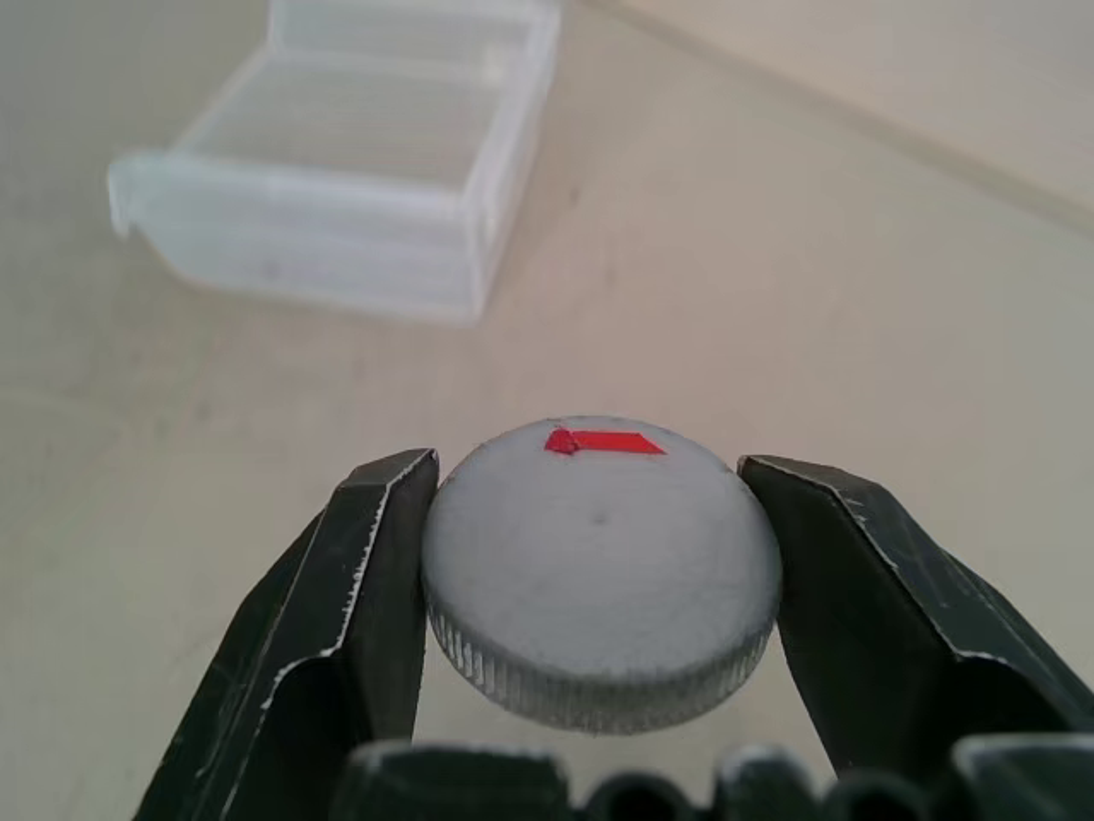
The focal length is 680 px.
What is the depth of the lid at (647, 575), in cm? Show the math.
Actual size ~ 4.3 cm
Edges: (424, 575), (780, 575)
Size in the image = 780 - 424 = 356 px
Distance = focal length * actual size / size in the image = 680 * 4.3 / 356 = 8.2 cm
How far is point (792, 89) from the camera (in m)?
0.262
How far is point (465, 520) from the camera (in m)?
0.086
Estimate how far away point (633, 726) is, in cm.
7.2
